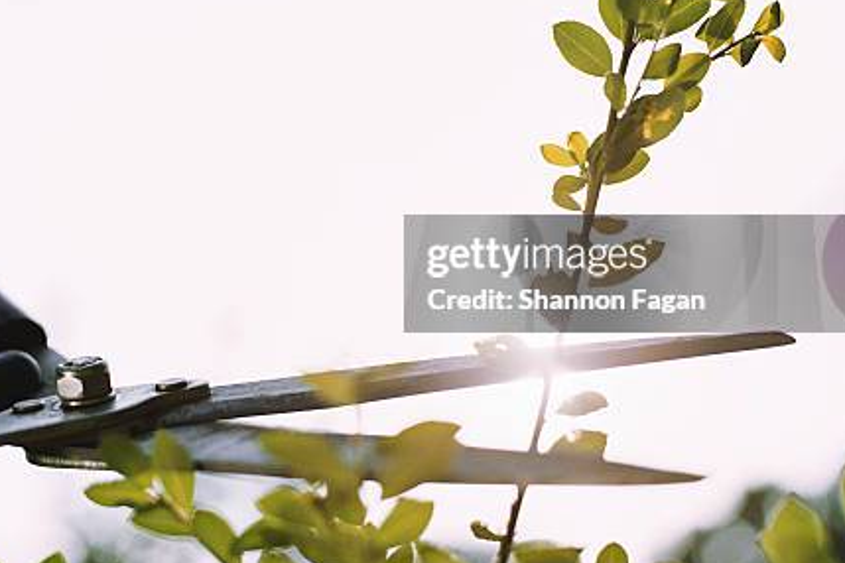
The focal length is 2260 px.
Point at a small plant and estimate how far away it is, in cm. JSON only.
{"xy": [660, 4], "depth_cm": 67.7}
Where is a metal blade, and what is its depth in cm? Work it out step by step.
Position in the image: (365, 457)
Edges: (28, 451), (696, 475)
Size in the image = √((696 - 28)² + (475 - 451)²) = 668 px
Actual size ≈ 21.8 cm
Depth = focal length · actual size / size in the image = 2260 · 21.8 / 668 = 73.8 cm
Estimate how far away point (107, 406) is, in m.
0.941
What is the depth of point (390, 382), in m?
0.847
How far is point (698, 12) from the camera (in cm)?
68.8
